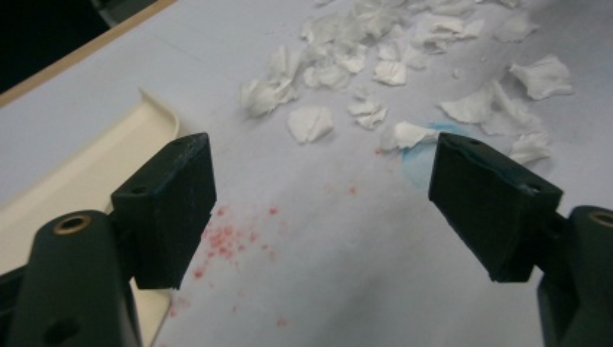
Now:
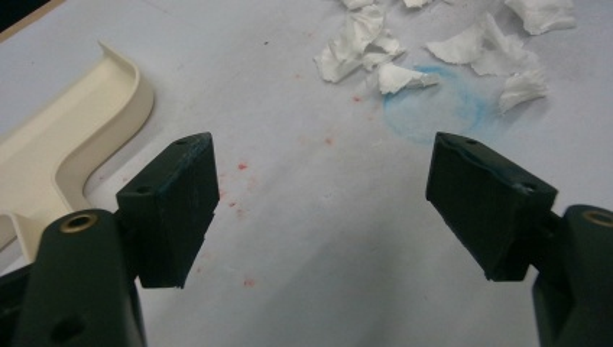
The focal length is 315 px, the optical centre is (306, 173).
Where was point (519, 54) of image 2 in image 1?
[524, 117]
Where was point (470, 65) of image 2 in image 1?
[480, 125]
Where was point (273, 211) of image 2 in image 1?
[303, 255]
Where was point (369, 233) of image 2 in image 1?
[392, 279]
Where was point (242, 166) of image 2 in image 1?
[273, 211]
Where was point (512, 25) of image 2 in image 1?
[516, 91]
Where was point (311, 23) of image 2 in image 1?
[334, 79]
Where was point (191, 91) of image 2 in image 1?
[224, 137]
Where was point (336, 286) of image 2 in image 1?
[363, 329]
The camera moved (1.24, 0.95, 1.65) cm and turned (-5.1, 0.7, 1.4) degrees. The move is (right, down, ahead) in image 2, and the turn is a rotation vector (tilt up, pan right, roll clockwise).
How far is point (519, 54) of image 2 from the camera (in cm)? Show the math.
Match in image 1: (524, 117)
Lens distortion: small
Without the rotation = (524, 117) rotated by (5.1, -0.7, -1.4) degrees = (521, 83)
Shift in y = 83 - 54 = 29 px
Pixels from centre = 83 - 173 = -90 px
Depth = (focal length * move down - pixels from centre * move ahead) / shift = (315 * 0.95 - (-90) * 1.65) / 29 = (299.25 - (-148.5)) / 29 = 447.75 / 29 = 15.4 cm
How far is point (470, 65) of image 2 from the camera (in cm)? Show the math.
Match in image 1: (480, 125)
Lens distortion: small
Without the rotation = (480, 125) rotated by (5.1, -0.7, -1.4) degrees = (477, 92)
Shift in y = 92 - 65 = 27 px
Pixels from centre = 92 - 173 = -81 px
Depth = (focal length * move down - pixels from centre * move ahead) / shift = (315 * 0.95 - (-81) * 1.65) / 27 = (299.25 - (-133.65)) / 27 = 432.9 / 27 = 16.0 cm
